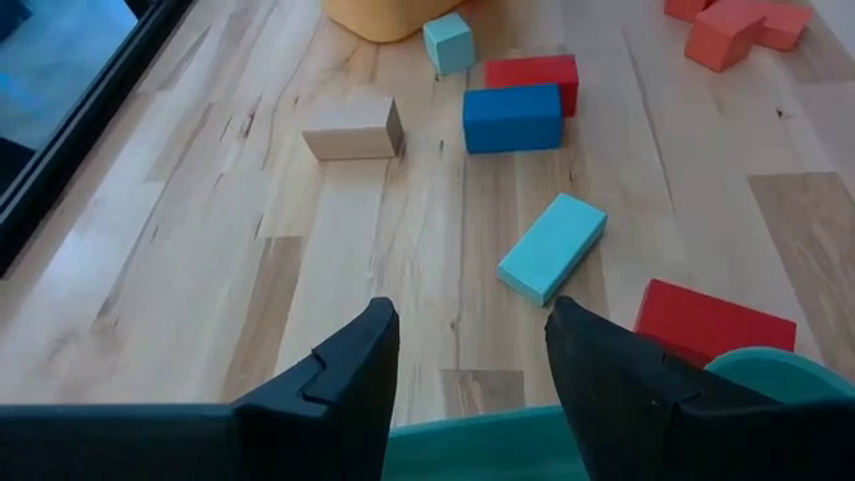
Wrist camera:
Compute the x-y correction (gripper frame, no approach) needed to point the gripper at the red block seen at (x=699, y=325). Measure in centimetres. right: 11.0 centimeters, down: 4.4 centimeters
Which way and how far, on each of its three axes, should the hand travel to reach the plain wooden block seen at (x=354, y=131)? Measure in centimetres. left: 6.1 centimeters, up: 2.9 centimeters, forward: 19.5 centimeters
Which way to the blue block seen at (x=541, y=259) from the tool tip, left or right? right
How far is the teal block seen at (x=449, y=42) beyond where the jaws currently end, along the gripper axis? Measure in centimetres. 25.9 centimeters
How far forward, along the gripper's axis, is the blue block seen at (x=541, y=259) from the tips of the jaws? Measure in centimetres. 11.1 centimeters
